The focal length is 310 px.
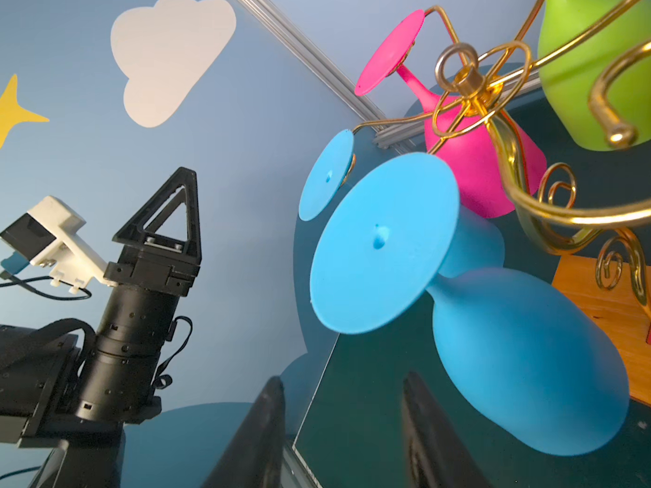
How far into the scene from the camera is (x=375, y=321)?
10.5cm

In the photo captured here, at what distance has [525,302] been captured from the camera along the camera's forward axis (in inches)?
6.20

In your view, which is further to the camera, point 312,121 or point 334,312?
point 312,121

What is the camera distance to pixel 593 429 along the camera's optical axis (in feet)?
0.540

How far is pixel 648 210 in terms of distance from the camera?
62 mm

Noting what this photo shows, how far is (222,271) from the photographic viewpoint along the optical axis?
657 mm

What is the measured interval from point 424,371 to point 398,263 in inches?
17.12

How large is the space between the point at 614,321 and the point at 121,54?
2.648 feet

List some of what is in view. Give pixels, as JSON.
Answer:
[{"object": "sky-blue plastic wine glass", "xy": [521, 361]}]

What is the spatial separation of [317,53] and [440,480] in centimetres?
78.5

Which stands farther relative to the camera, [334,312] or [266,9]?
[266,9]

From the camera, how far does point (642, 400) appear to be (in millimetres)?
282

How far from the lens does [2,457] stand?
1.717 ft

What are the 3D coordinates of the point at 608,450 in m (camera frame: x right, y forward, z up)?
(0.257, 0.295, -0.174)

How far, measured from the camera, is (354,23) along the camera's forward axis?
1.954 feet

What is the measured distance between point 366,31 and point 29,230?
61.0 centimetres

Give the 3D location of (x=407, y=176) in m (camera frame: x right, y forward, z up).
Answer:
(0.035, 0.130, 0.027)

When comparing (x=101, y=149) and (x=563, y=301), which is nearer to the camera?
(x=563, y=301)
